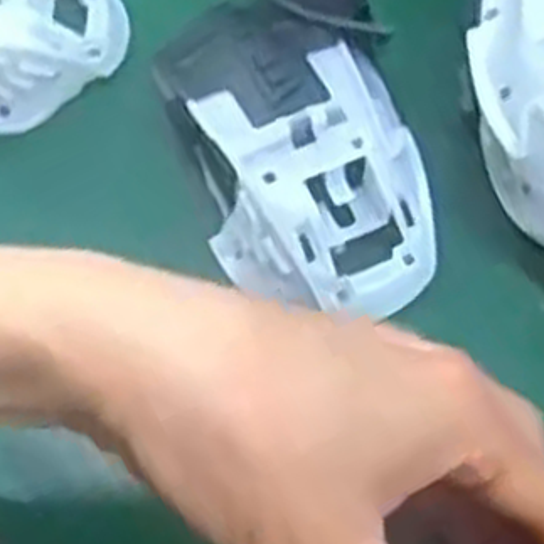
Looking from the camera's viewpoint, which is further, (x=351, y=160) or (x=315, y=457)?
(x=351, y=160)

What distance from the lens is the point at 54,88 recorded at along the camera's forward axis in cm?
40.9

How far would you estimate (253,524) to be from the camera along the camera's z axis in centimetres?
25.9

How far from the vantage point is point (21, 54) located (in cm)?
39.6

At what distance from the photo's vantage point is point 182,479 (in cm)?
25.9

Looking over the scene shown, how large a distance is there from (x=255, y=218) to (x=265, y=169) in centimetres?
1.4

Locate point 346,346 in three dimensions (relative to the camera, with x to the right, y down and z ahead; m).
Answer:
(0.016, 0.016, 0.270)

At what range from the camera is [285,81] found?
373 millimetres

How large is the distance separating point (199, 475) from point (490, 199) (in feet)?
0.552

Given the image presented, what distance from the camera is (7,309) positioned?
25.6cm

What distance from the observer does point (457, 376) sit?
27.3 centimetres

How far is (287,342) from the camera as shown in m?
0.268

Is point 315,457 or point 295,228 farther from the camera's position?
point 295,228

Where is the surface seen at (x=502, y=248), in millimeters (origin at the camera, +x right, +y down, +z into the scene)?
(70, -7, 384)

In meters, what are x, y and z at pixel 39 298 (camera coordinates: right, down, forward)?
(-0.047, 0.006, 0.258)

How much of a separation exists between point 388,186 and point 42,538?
5.59 inches

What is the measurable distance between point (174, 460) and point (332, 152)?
0.139m

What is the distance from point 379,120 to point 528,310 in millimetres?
72

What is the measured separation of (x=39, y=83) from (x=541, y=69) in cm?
15.9

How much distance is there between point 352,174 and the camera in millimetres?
382

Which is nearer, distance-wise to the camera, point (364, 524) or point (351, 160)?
point (364, 524)
